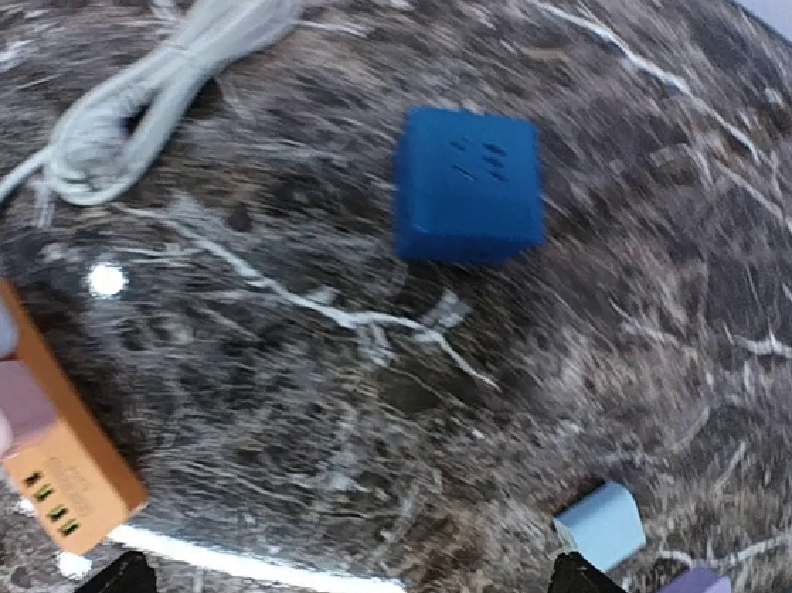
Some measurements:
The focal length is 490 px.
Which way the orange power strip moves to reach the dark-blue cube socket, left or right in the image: right.
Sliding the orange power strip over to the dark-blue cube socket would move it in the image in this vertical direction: up.
